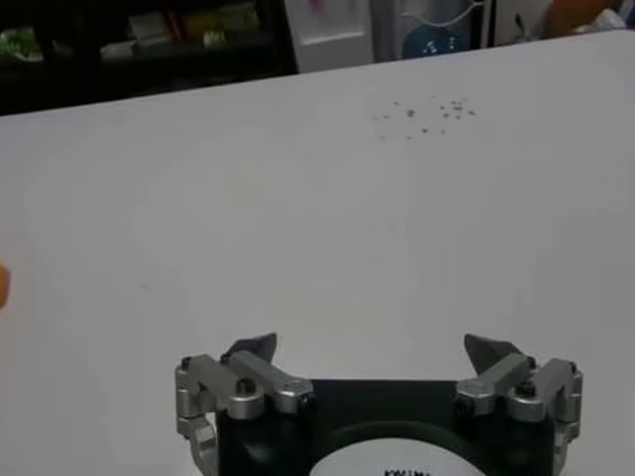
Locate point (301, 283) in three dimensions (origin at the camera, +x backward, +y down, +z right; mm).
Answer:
(-354, 38, -12)

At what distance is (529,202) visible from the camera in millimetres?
374

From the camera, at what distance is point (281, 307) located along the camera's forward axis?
0.342 metres

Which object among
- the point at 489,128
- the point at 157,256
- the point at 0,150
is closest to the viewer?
the point at 157,256

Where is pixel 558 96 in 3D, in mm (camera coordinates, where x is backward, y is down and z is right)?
(-481, -167, 283)

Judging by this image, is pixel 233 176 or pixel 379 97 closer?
pixel 233 176

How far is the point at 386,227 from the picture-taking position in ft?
1.256

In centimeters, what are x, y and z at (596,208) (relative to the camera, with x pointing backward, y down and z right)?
(-35.3, -2.6, 24.4)

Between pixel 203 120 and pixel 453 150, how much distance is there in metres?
0.328

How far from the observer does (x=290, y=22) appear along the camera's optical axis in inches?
61.08

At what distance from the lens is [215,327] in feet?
1.115

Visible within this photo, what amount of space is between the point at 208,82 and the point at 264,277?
73.25 inches

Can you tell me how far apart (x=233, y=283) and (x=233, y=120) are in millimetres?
276

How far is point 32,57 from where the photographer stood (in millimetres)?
1743

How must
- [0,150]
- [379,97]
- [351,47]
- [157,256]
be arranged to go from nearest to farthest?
1. [157,256]
2. [379,97]
3. [0,150]
4. [351,47]

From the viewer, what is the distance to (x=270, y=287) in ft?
1.174

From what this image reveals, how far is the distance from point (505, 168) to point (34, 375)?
0.445 m

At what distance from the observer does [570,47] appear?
555mm

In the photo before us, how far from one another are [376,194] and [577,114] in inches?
9.88

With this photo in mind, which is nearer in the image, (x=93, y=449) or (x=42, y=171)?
(x=93, y=449)

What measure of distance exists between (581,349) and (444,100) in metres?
0.346

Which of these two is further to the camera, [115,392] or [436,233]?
[436,233]

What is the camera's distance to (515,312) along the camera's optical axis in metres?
0.301
